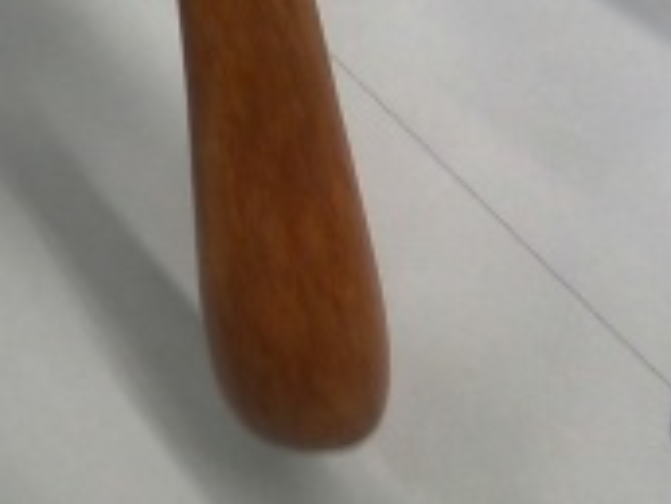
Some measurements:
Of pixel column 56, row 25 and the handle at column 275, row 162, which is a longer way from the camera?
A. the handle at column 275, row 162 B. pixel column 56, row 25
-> B. pixel column 56, row 25
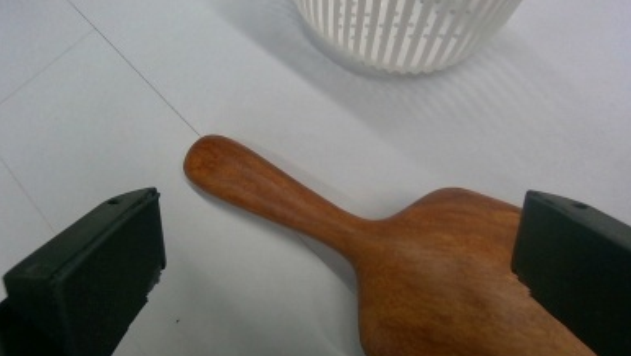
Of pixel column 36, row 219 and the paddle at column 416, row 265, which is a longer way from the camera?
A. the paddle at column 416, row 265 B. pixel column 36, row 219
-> B. pixel column 36, row 219
